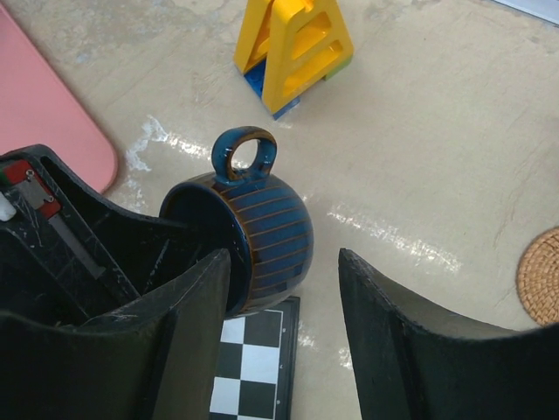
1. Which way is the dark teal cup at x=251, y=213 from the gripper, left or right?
Left, as far as I can tell.
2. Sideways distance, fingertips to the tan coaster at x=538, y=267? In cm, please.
Around 24.3 cm to the right.
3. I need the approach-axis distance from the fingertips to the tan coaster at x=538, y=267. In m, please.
Around 0.089 m forward.
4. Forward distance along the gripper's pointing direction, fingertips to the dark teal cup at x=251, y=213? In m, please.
0.027 m forward.
